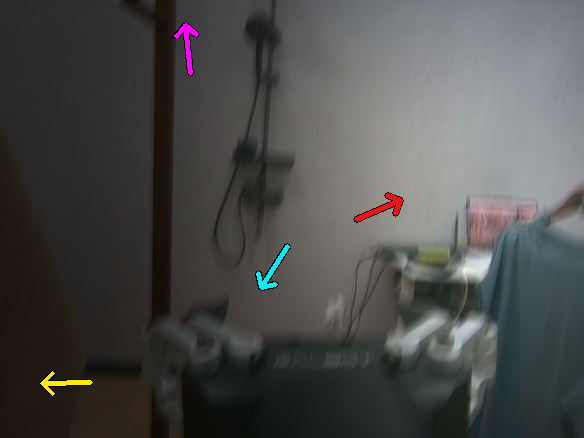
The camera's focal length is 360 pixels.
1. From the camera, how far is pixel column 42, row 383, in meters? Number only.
0.30
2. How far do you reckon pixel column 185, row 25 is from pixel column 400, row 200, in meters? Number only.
1.28
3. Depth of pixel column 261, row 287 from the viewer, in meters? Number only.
1.77
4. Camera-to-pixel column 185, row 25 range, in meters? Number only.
1.61
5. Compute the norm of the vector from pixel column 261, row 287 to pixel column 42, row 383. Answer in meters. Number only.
1.48
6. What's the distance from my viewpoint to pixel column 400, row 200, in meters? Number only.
1.73
